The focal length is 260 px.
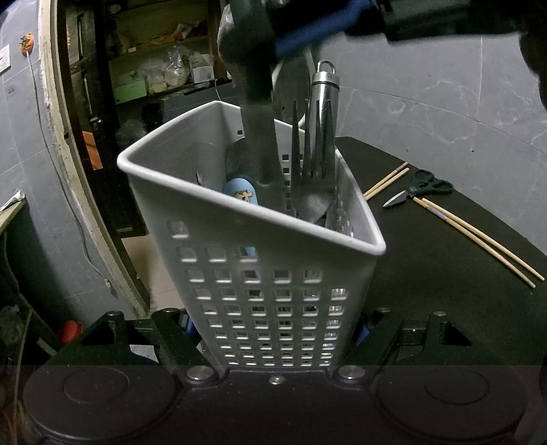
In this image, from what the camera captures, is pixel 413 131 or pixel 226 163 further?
pixel 413 131

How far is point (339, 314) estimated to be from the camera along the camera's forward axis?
0.279 feet

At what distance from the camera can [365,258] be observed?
0.07 meters

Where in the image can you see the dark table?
(446, 308)

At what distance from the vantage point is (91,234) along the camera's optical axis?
77.1 centimetres

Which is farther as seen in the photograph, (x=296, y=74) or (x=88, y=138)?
(x=88, y=138)

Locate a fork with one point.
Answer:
(308, 163)

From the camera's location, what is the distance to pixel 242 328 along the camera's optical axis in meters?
0.10

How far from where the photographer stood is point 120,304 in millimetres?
960

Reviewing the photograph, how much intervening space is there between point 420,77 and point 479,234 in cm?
32.9

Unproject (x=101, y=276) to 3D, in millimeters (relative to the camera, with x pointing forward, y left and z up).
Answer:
(860, 697, -208)

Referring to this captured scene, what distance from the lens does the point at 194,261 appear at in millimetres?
76

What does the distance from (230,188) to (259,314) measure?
91mm

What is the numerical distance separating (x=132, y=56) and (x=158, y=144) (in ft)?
6.85

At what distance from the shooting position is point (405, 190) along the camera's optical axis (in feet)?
1.28

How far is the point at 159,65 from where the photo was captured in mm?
1559

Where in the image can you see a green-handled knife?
(259,135)

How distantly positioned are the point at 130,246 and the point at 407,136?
1.67 metres

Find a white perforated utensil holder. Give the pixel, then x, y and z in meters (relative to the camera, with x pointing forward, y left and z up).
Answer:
[273, 274], at (0.077, 0.000, -0.015)

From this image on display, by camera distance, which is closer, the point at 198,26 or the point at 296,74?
the point at 296,74

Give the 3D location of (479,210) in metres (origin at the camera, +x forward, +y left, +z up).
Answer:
(0.342, -0.355, 0.026)
